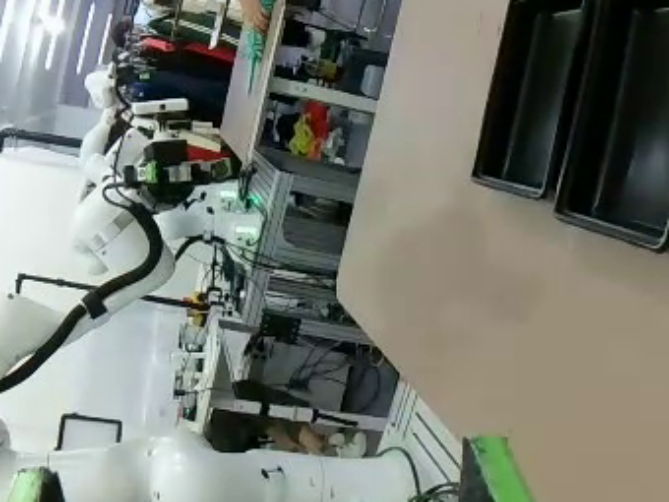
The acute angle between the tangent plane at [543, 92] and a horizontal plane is 1°.
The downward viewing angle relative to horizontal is 16°.
